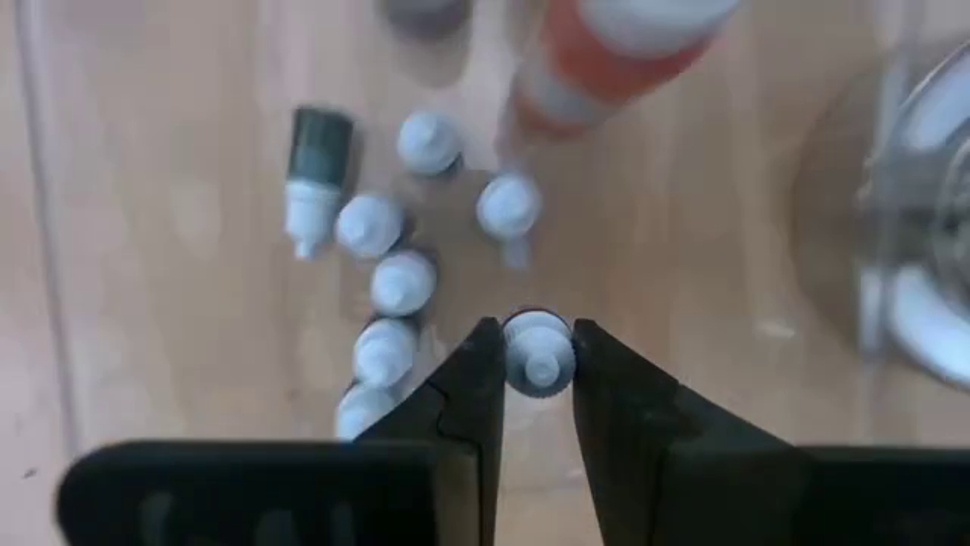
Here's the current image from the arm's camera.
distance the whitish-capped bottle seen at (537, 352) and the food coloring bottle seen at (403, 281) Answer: about 6.4 cm
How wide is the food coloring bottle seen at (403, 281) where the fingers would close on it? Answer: about 1.9 cm
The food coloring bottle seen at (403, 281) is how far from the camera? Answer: about 14.6 cm
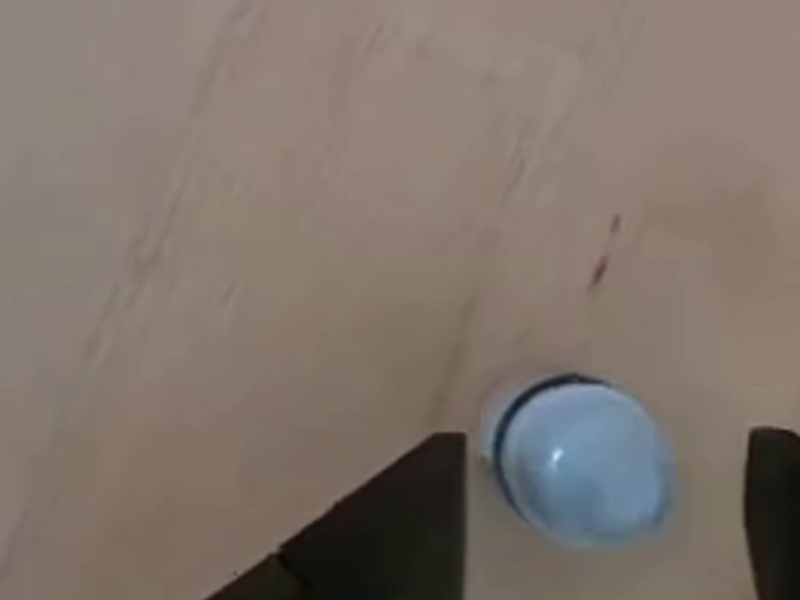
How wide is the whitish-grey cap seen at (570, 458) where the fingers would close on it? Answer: about 2.3 cm
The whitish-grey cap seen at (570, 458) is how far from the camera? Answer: about 11.8 cm
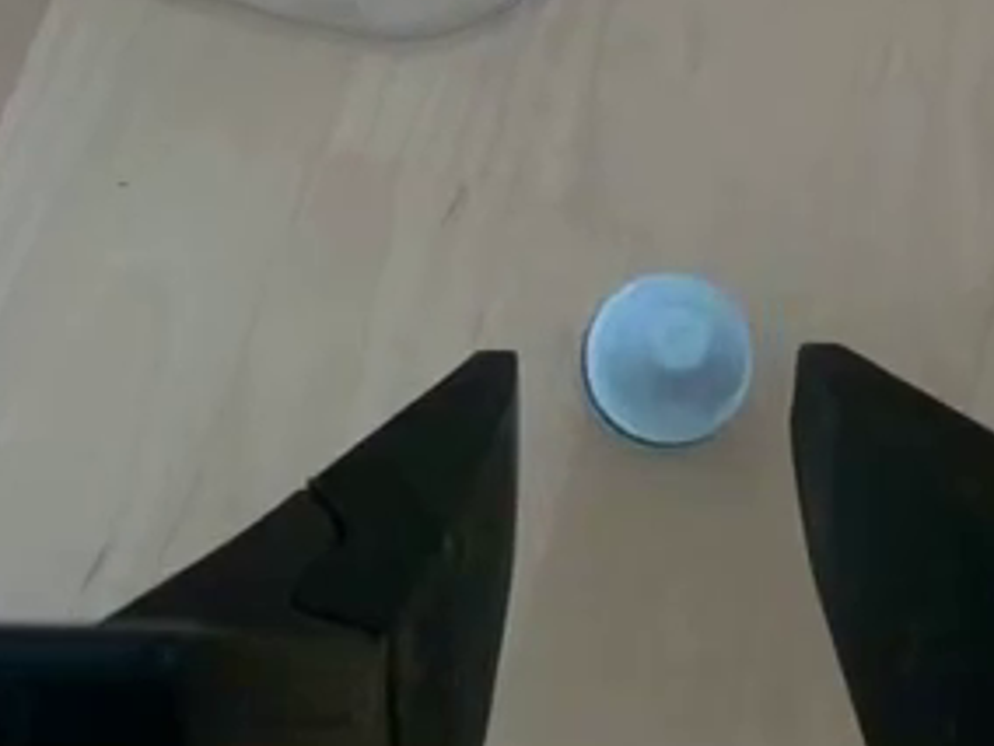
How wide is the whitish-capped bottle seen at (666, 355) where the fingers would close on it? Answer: about 2.1 cm
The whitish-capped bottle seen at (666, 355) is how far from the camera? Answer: about 14.1 cm
